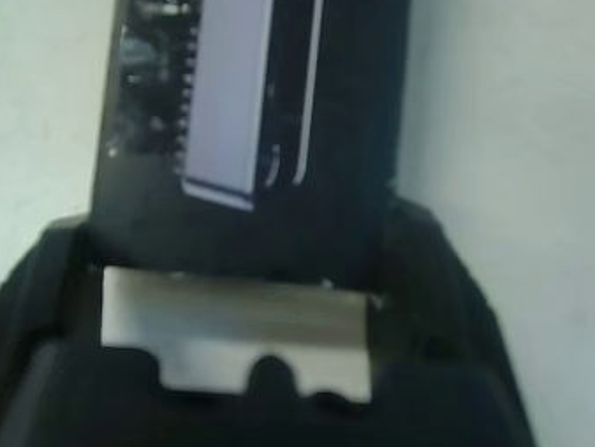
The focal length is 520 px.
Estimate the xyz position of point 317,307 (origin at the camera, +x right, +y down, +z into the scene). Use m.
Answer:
(0.004, 0.018, 0.112)

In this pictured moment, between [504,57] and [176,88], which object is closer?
[176,88]

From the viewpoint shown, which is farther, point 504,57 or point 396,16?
point 504,57

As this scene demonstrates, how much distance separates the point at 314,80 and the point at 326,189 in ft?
0.068

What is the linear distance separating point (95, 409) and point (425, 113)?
0.348 ft

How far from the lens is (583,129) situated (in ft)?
0.420

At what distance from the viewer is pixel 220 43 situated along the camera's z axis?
0.100 m

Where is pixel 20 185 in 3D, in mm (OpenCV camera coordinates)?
(-71, -10, 126)

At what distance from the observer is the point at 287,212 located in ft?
0.314

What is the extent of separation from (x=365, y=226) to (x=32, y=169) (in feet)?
0.286

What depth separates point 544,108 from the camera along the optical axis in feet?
0.428

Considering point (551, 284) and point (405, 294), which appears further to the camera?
point (551, 284)

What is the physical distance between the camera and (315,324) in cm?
11.0

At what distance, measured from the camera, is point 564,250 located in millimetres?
117

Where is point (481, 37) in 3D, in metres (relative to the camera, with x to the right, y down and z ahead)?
(0.045, -0.045, 0.138)

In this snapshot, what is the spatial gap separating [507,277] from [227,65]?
0.072 meters

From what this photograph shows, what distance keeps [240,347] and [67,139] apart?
2.82 inches

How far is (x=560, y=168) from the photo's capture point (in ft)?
0.409

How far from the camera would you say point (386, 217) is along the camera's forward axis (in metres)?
0.099

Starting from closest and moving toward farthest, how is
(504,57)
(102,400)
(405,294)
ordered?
(102,400) < (405,294) < (504,57)

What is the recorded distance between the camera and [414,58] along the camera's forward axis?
0.136 metres

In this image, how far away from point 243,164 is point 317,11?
0.032m

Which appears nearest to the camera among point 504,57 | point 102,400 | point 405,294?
point 102,400
